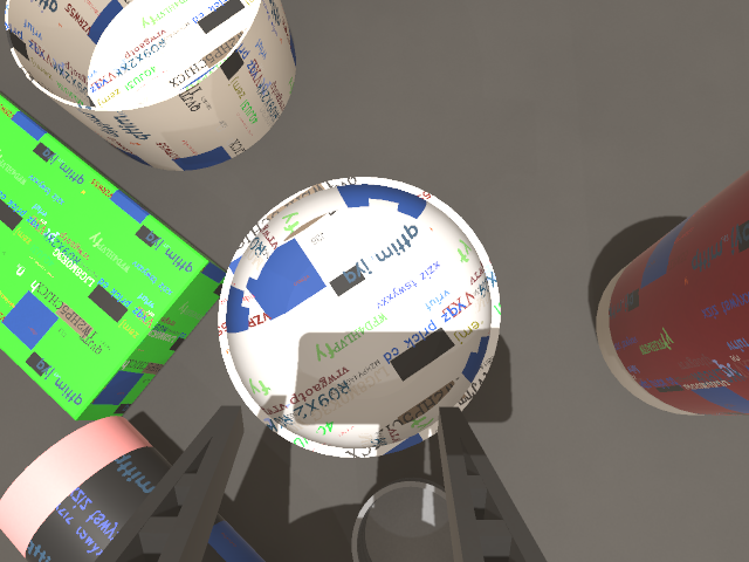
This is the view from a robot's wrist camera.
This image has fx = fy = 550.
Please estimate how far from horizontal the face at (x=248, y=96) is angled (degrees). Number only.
88
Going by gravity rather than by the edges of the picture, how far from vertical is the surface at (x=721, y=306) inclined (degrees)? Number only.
0
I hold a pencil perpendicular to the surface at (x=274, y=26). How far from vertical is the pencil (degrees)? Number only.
89
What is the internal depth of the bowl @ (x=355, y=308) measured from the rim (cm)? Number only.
1.9
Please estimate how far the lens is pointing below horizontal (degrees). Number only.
75
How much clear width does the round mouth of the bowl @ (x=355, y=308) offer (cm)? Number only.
8.8
